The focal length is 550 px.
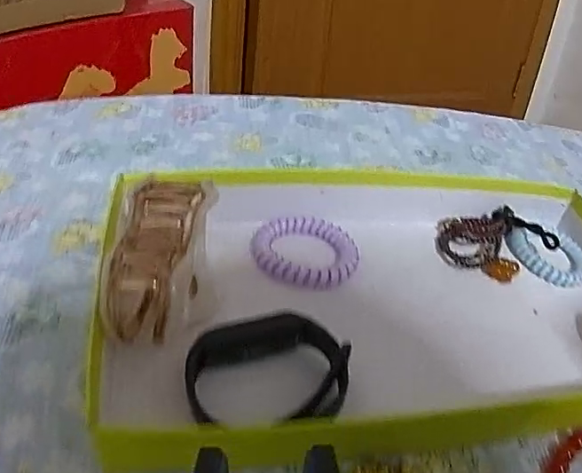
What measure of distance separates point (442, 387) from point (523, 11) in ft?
4.196

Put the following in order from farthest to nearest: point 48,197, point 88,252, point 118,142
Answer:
point 118,142, point 48,197, point 88,252

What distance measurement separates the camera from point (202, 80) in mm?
1005

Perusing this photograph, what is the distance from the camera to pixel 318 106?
43.4cm

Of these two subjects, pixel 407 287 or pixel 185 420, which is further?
pixel 407 287

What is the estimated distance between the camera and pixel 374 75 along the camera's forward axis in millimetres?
1136

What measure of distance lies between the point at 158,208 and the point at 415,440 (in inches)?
5.46

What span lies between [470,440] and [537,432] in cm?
3.5

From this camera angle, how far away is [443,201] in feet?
1.020

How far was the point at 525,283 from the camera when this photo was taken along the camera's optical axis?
28.5cm

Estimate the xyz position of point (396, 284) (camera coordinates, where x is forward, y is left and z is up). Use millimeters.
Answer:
(271, -53, -23)

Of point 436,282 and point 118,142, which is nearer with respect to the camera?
point 436,282

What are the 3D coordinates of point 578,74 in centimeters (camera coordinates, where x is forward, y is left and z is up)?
(131.8, -78.8, 47.2)

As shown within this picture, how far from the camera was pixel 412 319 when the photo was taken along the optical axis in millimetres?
252

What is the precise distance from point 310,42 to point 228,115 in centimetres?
68.2

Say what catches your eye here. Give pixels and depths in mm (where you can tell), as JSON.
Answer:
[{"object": "black band", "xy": [265, 369]}, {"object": "lime green tray", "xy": [359, 436], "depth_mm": 176}, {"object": "dark beaded bracelet", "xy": [470, 240]}, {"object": "blue spiral tie", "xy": [539, 264]}, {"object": "bagged wooden bracelet", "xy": [154, 263]}, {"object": "purple spiral tie", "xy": [303, 251]}]

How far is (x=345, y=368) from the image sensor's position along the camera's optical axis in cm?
20.4

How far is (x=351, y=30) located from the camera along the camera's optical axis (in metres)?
1.040
